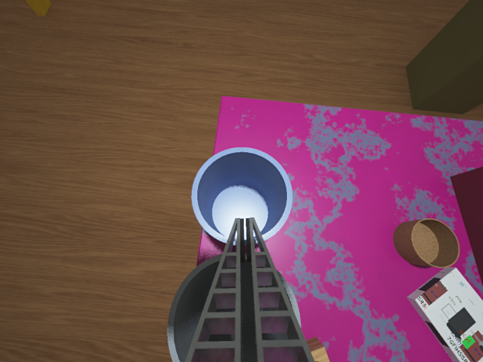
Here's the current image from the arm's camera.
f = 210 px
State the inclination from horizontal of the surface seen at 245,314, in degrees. 0°
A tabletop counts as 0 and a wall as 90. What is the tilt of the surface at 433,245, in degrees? 0°
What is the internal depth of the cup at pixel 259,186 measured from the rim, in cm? 9 cm
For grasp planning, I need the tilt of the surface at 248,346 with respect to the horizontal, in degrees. 85°
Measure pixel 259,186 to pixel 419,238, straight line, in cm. 20 cm
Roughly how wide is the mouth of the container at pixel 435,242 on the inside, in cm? 5 cm
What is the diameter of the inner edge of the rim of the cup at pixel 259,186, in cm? 7 cm
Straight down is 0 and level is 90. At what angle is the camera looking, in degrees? 17°
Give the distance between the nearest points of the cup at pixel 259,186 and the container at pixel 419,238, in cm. 15 cm
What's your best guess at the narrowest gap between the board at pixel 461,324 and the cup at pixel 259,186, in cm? 17 cm
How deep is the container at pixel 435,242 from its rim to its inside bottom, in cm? 2 cm
